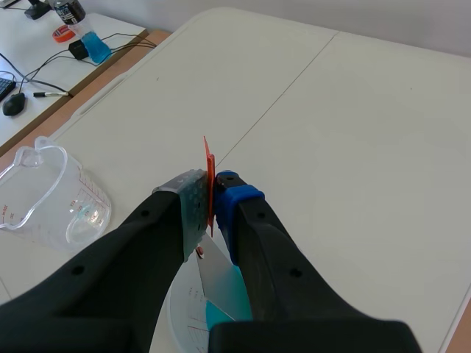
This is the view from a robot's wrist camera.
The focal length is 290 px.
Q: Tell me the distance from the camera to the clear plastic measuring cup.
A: ~24.1 cm
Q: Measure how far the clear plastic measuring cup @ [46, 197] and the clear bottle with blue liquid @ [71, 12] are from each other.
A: ~80.4 cm
